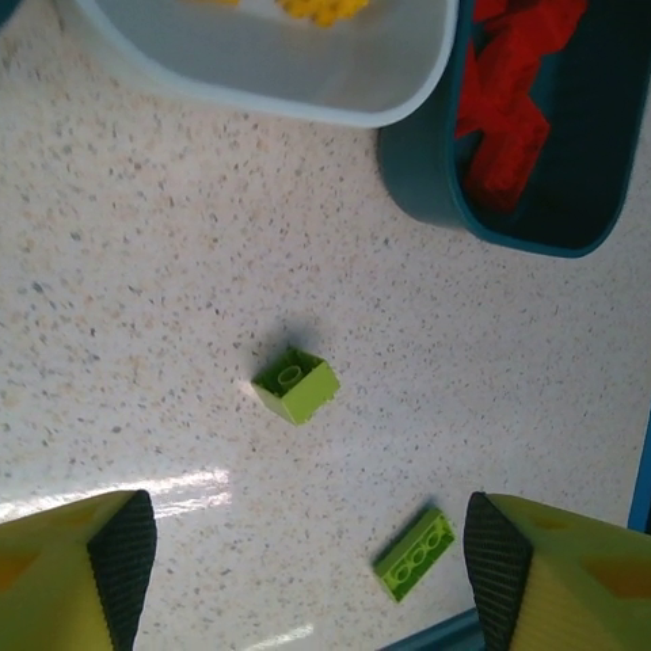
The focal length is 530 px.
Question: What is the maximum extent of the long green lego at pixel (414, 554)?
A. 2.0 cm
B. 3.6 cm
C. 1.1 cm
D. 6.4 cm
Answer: D. 6.4 cm

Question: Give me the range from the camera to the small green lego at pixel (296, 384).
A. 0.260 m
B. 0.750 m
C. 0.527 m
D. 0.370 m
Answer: A. 0.260 m

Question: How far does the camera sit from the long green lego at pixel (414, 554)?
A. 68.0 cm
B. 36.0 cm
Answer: B. 36.0 cm

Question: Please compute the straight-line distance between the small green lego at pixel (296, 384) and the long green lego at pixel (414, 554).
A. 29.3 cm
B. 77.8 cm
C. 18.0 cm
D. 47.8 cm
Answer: C. 18.0 cm

